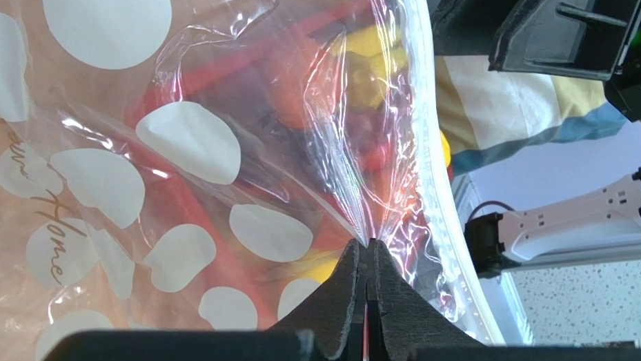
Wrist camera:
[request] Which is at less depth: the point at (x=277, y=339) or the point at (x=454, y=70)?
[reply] point at (x=277, y=339)
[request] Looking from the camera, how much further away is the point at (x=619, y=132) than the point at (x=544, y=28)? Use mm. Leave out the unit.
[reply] 627
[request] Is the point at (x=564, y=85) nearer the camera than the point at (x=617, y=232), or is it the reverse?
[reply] point at (x=617, y=232)
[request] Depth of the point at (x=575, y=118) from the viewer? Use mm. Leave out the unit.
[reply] 712
